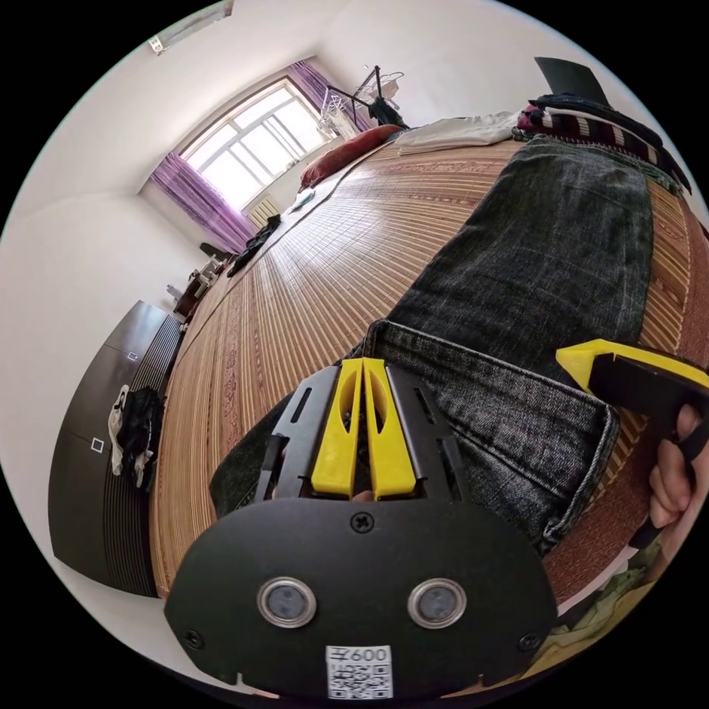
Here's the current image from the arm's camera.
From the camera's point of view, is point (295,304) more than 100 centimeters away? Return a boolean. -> False
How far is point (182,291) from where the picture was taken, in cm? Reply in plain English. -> In this image, the depth of point (182,291) is roughly 316.9 centimeters.
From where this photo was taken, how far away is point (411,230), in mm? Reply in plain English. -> From where the picture was taken, point (411,230) is about 455 millimeters away.
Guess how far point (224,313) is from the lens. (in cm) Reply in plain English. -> The camera sees point (224,313) at a depth of 112.3 centimeters.
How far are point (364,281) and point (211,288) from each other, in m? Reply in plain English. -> Point (364,281) and point (211,288) sit about 3.128 meters from each other.
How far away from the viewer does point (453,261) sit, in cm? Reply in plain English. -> From the lens, point (453,261) is about 31.1 centimeters away.
